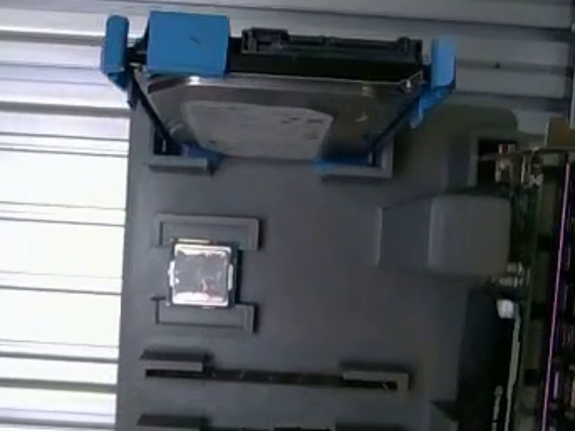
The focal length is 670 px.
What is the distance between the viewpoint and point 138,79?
0.776ft

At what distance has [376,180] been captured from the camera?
0.37m

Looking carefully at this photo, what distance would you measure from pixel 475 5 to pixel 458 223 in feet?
0.65

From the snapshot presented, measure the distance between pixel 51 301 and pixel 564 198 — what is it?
293mm

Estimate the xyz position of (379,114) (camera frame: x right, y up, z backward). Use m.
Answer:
(0.035, 0.038, -0.260)

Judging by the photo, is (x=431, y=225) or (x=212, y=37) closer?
(x=212, y=37)

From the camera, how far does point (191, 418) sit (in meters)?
0.36

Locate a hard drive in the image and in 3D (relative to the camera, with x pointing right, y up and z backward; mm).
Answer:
(272,111), at (-6, 40, -260)

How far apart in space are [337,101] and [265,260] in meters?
0.14

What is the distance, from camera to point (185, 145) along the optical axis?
0.33 m

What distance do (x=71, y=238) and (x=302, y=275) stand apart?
13.2cm

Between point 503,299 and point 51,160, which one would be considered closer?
point 503,299

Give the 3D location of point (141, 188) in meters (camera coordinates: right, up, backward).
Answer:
(-0.080, 0.014, -0.363)

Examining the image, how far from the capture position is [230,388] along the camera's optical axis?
36.2cm

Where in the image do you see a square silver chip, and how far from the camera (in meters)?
(202,274), 0.354 meters

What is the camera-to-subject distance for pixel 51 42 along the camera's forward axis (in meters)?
0.37

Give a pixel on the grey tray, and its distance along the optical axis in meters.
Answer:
[406,364], 0.369 meters

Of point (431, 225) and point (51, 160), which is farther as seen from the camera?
point (51, 160)

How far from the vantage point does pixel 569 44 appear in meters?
0.39

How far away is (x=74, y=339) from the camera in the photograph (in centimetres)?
36.8
